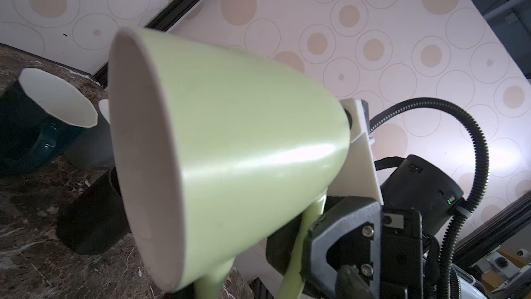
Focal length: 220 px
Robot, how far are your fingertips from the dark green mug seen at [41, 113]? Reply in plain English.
The gap between the jaw tips and the dark green mug seen at [41, 113] is about 0.298 m.

